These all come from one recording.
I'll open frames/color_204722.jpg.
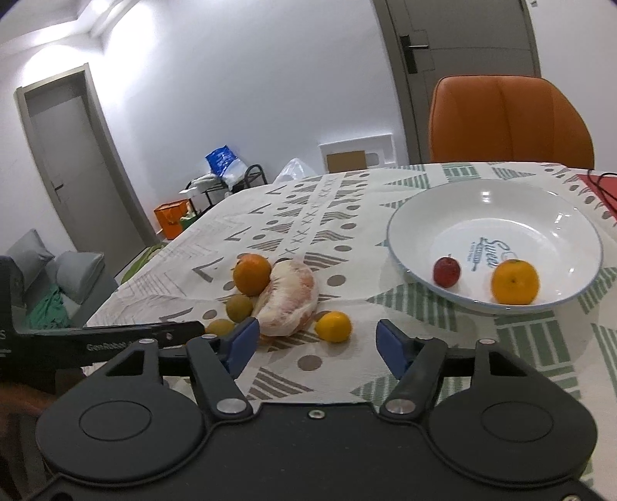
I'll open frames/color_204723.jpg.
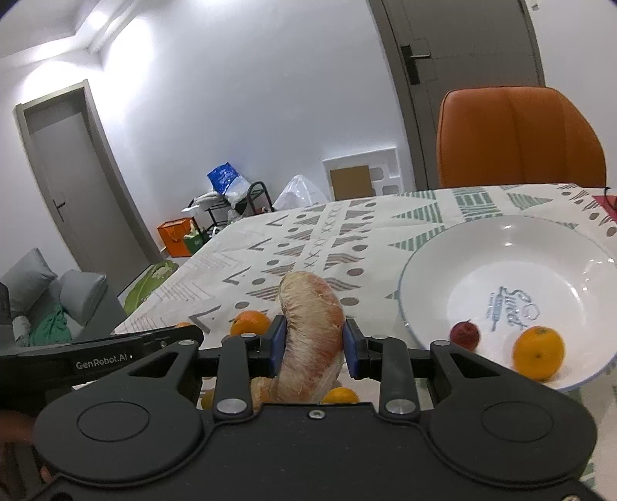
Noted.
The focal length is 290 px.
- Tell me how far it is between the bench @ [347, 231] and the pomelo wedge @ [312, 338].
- Somewhere around 308 mm.
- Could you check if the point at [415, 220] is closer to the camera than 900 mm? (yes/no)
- Yes.
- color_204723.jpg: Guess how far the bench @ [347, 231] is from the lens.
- 416 mm.
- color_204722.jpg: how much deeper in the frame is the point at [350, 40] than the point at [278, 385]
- I'd say 1099 mm.
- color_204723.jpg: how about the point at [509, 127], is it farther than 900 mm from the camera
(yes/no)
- No.
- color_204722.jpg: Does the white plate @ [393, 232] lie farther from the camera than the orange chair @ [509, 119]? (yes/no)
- No.
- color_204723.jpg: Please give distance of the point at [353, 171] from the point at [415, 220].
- 1356 mm
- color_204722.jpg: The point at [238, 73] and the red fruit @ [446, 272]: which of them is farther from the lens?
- I think the point at [238, 73].
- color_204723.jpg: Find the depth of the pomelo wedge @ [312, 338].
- About 119 mm from the camera.
